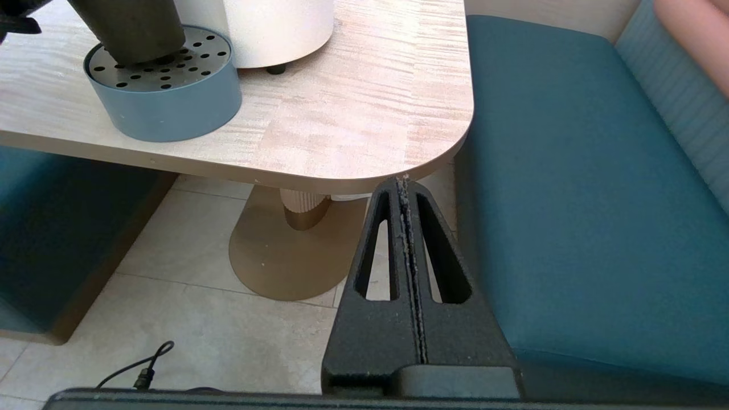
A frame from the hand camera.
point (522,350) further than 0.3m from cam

Yes

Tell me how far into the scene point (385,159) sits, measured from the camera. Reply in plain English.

The camera sees point (385,159) at a depth of 0.318m.

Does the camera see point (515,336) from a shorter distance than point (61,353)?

Yes

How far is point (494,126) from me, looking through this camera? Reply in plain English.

Looking through the camera, point (494,126) is about 0.832m away.

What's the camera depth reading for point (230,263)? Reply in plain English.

Measured from the camera, point (230,263) is 1.050m away.

